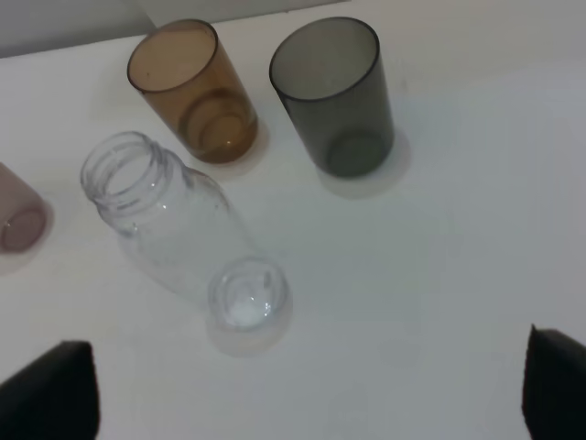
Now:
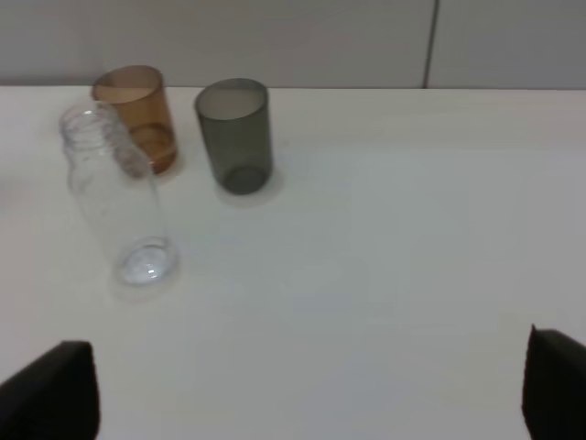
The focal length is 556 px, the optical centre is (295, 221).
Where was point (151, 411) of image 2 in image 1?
out of view
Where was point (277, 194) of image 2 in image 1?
[404, 173]
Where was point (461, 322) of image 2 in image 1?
out of view
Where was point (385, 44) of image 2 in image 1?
out of view
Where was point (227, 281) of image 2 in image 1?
[356, 319]
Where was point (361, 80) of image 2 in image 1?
out of view
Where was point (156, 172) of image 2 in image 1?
[238, 151]
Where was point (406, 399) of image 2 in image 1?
out of view
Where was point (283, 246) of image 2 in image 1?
[424, 257]
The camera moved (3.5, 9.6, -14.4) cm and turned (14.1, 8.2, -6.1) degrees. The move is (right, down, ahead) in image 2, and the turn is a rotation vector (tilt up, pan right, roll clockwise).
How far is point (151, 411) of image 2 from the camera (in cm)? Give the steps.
Match in image 1: out of view, so can't triangulate
Depth by eye ≈ 39.8 cm
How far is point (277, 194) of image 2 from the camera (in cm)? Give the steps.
Match in image 1: (404, 173)
Lens distortion: small
Corrected for the turn = (404, 173) rotated by (-14.1, -8.2, 6.1) degrees = (321, 318)
Parallax in y = 318 − 194 = 124 px
Pixels from centre = 318 − 221 = 97 px
Depth = (focal length × move down − pixels from centre × move ahead) ÷ parallax = (556 × 9.6 − 97 × (-14.4)) ÷ 124 = (5337.6 − (-1396.8)) ÷ 124 = 6734.4 ÷ 124 = 54.3 cm
